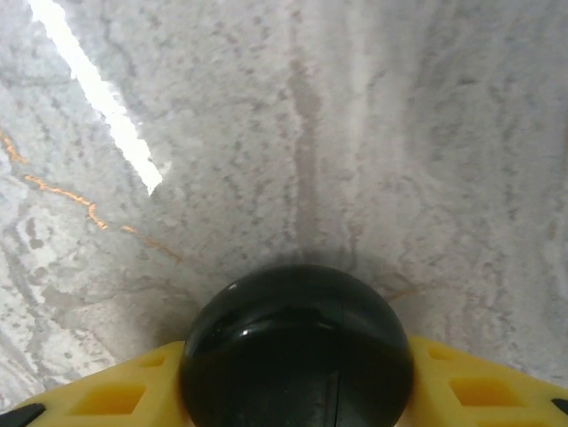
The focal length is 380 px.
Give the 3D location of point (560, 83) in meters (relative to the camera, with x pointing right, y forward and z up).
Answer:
(0.055, 0.074, 0.026)

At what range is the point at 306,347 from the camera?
71mm

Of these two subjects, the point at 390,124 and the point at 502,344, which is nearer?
the point at 390,124

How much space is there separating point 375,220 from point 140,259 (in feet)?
0.176

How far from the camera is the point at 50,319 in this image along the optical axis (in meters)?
0.091

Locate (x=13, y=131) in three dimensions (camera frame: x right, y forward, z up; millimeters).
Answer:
(-54, 75, 16)

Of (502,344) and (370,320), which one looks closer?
(370,320)

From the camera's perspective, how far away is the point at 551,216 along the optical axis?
3.31 inches

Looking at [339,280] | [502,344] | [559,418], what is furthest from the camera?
[502,344]

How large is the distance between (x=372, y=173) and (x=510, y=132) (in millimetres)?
30

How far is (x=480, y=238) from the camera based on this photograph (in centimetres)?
8.6

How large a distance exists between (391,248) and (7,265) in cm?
8.8

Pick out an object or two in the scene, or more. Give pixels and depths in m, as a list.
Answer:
- round case (296, 357): 0.072 m

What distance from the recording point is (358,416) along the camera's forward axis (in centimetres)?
7.6

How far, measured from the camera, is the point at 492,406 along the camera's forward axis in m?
0.065

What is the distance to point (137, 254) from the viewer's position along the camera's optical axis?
0.085 metres

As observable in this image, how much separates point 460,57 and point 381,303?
0.166 feet

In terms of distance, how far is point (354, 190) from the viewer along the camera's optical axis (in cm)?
8.1
